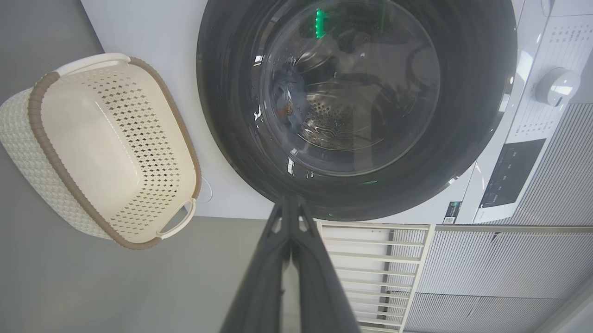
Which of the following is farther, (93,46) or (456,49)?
(93,46)

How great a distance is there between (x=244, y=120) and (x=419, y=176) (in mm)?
319

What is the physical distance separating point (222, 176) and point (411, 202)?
390mm

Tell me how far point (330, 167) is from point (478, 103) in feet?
0.827

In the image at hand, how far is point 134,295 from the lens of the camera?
460 millimetres

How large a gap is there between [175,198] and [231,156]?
162mm

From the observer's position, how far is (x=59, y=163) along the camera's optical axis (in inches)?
9.33

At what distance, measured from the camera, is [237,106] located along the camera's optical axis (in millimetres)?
376

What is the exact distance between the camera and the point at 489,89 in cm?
30.3

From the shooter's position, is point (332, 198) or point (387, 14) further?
point (332, 198)

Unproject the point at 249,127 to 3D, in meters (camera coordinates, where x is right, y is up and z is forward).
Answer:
(-0.081, 0.059, 0.394)

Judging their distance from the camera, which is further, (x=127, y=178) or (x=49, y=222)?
(x=127, y=178)

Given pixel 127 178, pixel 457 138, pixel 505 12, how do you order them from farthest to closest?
pixel 127 178 → pixel 457 138 → pixel 505 12

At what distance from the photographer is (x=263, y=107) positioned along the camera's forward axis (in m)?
0.405

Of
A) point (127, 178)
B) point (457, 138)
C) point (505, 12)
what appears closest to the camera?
point (505, 12)

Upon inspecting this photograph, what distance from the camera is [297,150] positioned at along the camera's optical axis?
0.449 m

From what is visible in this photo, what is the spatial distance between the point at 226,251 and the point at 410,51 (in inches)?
32.12

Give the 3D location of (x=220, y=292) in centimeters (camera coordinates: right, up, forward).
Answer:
(-26.6, -46.0, 78.0)

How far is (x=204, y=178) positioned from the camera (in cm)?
51.8

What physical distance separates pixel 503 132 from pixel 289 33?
1.265ft

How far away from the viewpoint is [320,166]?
0.448 metres

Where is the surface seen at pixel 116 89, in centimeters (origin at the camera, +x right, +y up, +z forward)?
(-31.7, 12.6, 38.4)

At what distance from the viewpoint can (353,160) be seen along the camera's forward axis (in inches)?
16.99
